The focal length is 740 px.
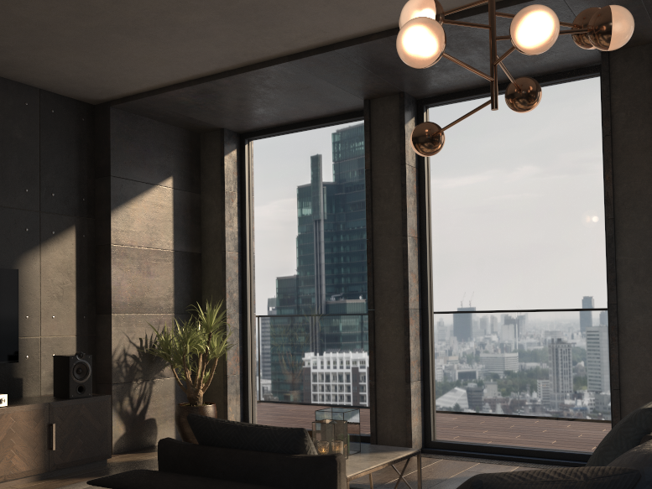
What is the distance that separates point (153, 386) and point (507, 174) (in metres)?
3.58

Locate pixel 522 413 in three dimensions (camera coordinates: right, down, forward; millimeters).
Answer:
(1548, 1340, 5868)

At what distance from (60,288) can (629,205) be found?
14.6 feet

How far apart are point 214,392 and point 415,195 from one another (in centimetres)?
273

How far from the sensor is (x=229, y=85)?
5.97 m

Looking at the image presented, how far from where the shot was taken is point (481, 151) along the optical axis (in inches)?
245

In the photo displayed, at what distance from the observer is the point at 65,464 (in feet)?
17.4

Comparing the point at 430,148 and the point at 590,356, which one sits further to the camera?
the point at 590,356

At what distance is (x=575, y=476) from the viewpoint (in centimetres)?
206

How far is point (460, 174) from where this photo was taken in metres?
6.30

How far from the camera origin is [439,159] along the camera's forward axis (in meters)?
6.41

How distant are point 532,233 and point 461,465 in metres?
1.89

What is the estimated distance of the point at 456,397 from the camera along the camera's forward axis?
6152mm

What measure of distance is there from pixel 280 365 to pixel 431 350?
1.56 m

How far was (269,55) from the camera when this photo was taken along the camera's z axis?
5496 mm

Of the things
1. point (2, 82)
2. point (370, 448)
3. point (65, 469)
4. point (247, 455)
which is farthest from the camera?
point (2, 82)

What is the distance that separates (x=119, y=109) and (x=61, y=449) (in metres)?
2.97

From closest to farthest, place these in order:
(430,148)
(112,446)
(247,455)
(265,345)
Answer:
(247,455)
(430,148)
(112,446)
(265,345)

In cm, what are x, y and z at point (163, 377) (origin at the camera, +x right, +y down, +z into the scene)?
(-151, 123, 673)

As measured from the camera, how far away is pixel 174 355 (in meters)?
6.53

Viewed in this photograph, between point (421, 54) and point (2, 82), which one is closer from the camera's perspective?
point (421, 54)

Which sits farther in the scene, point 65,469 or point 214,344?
point 214,344

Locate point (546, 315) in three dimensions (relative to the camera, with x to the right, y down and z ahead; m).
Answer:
(1.71, 0.56, 5.84)
